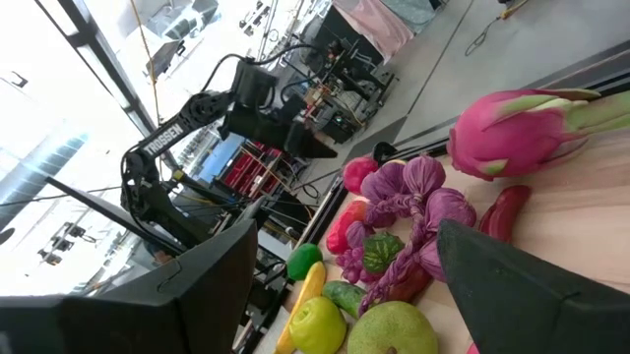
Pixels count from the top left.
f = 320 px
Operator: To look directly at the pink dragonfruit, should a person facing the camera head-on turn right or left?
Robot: left
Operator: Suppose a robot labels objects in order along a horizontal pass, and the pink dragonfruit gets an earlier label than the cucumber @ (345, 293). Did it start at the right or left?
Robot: right
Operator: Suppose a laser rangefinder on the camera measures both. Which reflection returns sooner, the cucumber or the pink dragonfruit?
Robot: the pink dragonfruit
